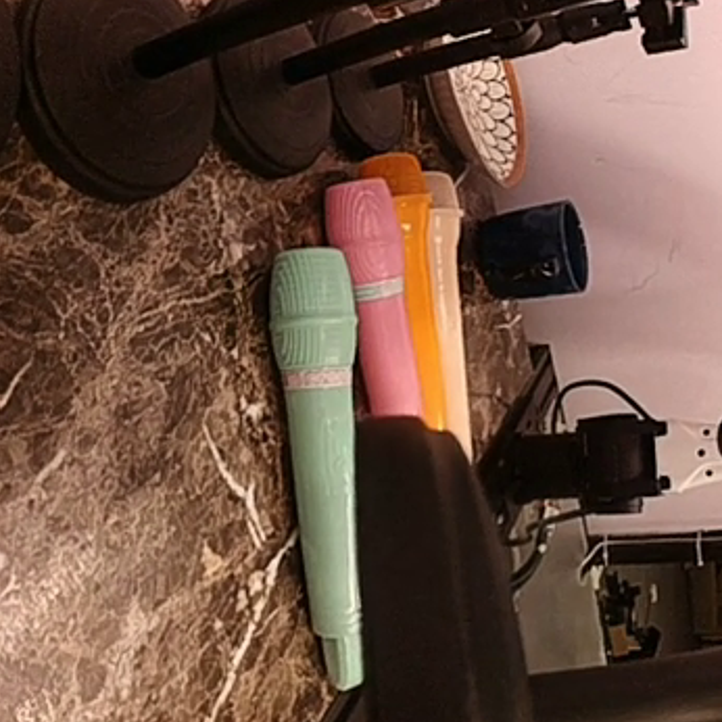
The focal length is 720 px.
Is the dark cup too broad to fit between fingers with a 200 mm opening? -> No
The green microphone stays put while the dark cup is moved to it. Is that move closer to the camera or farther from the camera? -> Closer
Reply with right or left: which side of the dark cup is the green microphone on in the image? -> Left
